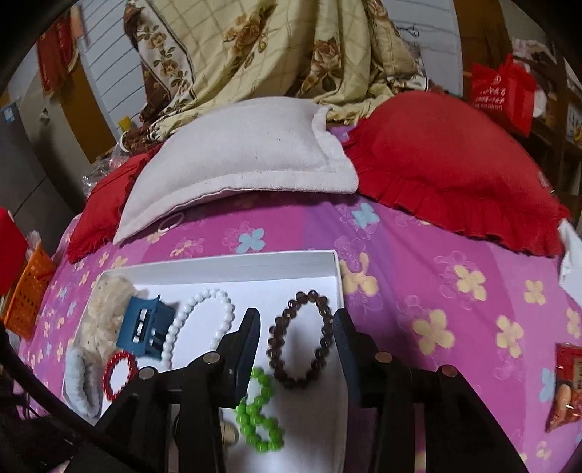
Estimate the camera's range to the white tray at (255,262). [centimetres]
20.3cm
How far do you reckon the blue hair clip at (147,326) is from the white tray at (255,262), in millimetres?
125mm
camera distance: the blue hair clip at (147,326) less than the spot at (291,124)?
yes
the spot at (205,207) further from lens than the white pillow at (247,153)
yes
